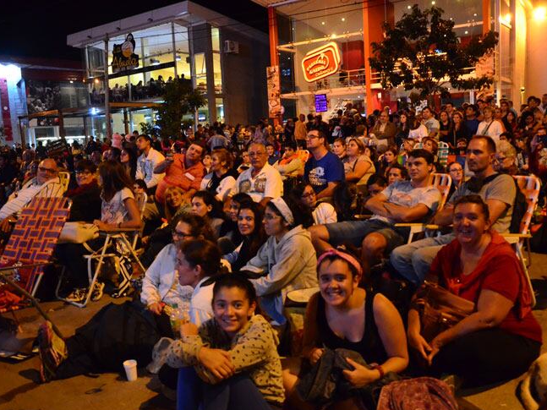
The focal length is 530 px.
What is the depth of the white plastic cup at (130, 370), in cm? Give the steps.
Opposite edges: (129, 359), (131, 381)
Actual size ≈ 15.8 cm
Size in pixels = sqrt((131 - 129)^2 + (381 - 359)^2) = 22 px
Distance = focal length * actual size / size in pixels = 530 * 15.8 / 22 = 380.6 cm
